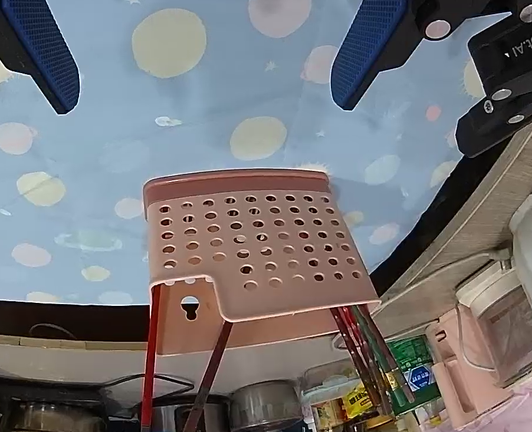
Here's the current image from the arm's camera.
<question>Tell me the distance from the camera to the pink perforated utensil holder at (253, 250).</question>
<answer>28.9 cm</answer>
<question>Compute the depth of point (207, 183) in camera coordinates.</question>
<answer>32.8 cm</answer>
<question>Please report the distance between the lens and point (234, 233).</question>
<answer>29.6 cm</answer>
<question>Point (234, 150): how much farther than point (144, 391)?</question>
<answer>7.4 cm</answer>
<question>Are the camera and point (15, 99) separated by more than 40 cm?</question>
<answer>nope</answer>
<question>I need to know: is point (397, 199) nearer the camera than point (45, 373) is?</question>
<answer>yep</answer>
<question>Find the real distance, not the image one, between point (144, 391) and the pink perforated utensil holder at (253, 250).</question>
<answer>14.0 cm</answer>
